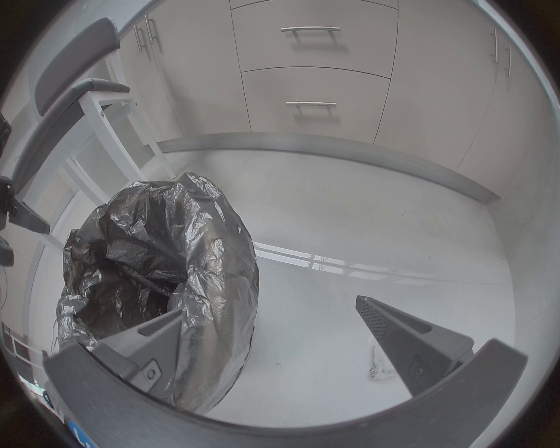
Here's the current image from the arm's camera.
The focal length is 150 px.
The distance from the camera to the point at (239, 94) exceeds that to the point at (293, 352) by 18 centimeters.
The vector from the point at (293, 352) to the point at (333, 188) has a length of 46 centimeters.
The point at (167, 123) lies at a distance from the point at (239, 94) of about 44 centimeters.
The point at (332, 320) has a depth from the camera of 27 centimeters.
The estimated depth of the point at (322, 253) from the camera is 35 centimeters.
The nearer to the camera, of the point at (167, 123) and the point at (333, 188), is the point at (333, 188).
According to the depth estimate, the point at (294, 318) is 28 centimeters from the camera.
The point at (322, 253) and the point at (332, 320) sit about 15 centimeters from each other.
